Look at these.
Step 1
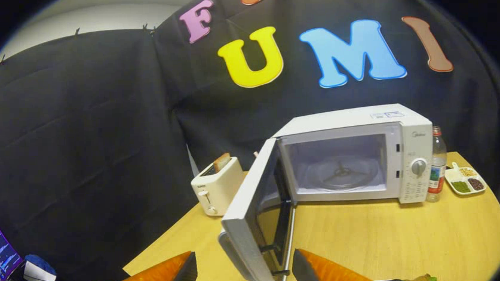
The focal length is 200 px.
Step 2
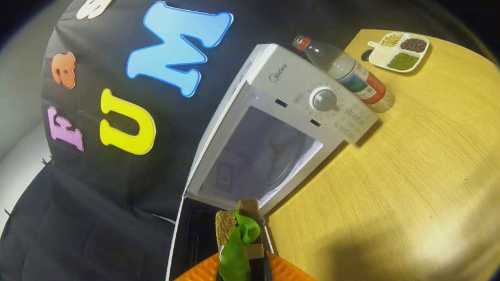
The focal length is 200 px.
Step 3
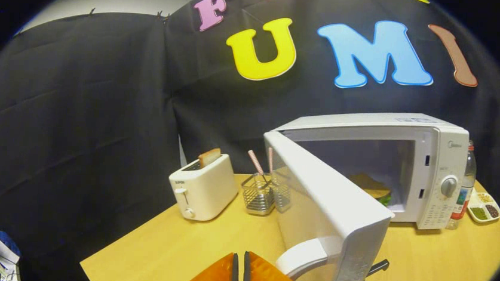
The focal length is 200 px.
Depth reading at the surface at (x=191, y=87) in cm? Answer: 91.6 cm
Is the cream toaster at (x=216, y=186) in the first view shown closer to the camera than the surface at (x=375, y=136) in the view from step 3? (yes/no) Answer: no
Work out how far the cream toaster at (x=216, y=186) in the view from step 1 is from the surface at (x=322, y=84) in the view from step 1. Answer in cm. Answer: 58.4 cm
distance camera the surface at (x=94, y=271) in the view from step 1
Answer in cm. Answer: 49.2 cm
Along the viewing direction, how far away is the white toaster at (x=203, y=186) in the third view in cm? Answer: 47.2 cm
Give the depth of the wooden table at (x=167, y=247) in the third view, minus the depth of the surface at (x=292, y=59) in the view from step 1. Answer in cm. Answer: -35.5 cm
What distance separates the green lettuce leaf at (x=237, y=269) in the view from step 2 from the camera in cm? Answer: 8.5 cm
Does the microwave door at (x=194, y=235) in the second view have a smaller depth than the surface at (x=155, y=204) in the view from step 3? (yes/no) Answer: yes
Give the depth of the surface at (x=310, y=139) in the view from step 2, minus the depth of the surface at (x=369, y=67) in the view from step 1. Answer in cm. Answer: -19.9 cm
